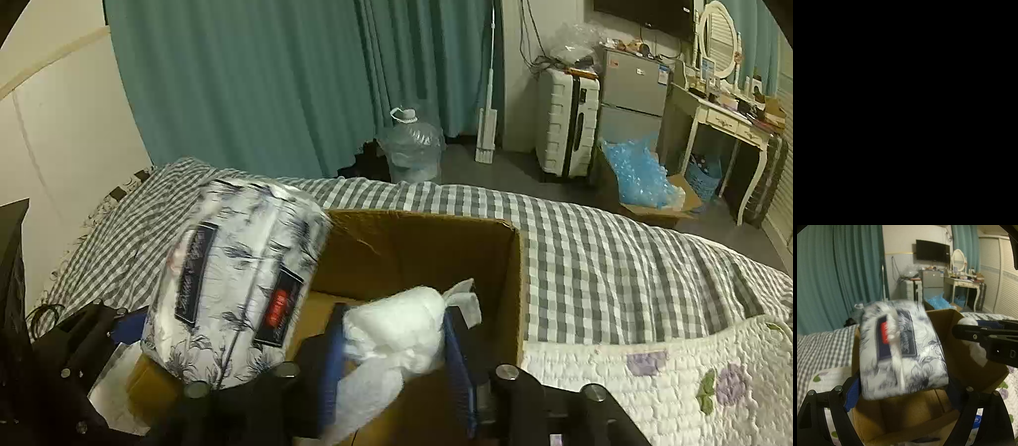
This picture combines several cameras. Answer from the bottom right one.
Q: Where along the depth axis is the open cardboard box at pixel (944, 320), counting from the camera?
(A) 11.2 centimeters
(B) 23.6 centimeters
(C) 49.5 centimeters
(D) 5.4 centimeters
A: B
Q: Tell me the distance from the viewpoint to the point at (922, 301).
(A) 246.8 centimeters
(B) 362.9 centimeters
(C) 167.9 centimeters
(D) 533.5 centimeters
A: C
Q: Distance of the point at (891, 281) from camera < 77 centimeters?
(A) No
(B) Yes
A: A
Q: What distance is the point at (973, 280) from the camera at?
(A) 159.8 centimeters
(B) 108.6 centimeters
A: A
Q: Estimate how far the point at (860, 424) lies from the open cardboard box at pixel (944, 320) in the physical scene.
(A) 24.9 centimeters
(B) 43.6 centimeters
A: A
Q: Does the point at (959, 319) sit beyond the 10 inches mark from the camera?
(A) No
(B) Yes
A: A
